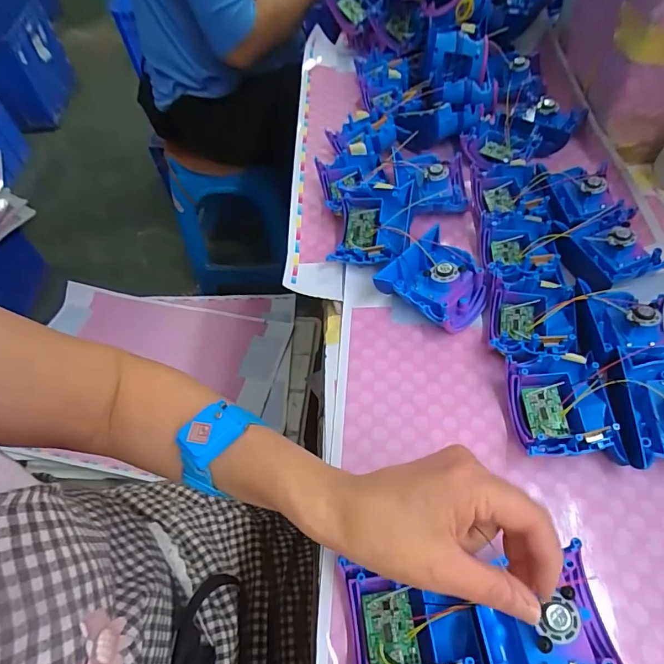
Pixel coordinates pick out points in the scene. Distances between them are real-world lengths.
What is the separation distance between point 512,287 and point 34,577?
1.289 feet

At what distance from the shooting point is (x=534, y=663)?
0.23 meters

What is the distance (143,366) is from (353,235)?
0.25 metres

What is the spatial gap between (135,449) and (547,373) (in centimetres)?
31.7

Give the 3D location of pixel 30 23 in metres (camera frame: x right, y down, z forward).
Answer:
(-1.126, -1.157, 1.882)

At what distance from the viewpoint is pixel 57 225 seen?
1715 millimetres

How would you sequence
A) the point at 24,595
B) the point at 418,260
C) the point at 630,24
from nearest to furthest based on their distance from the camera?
the point at 24,595 → the point at 418,260 → the point at 630,24

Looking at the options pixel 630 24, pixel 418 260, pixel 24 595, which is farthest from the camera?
pixel 630 24

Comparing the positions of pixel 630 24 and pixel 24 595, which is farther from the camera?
pixel 630 24

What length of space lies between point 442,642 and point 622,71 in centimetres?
59.4

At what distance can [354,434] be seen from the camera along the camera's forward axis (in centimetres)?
35.3

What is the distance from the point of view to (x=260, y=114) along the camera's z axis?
0.89 meters

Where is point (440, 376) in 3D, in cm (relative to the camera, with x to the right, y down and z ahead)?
(9.8, 4.1, 37.6)

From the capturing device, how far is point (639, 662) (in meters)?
0.24

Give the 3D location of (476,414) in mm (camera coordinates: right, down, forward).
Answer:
(124, 71, 355)

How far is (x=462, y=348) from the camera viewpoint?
397mm

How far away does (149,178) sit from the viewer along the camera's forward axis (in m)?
1.71

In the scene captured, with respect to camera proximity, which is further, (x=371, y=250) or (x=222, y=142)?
(x=222, y=142)

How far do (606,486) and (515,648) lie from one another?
0.14 metres

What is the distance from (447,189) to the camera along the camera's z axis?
50.1 centimetres

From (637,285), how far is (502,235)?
0.478 ft

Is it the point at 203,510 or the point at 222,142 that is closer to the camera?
the point at 203,510

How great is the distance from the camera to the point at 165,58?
92.1cm
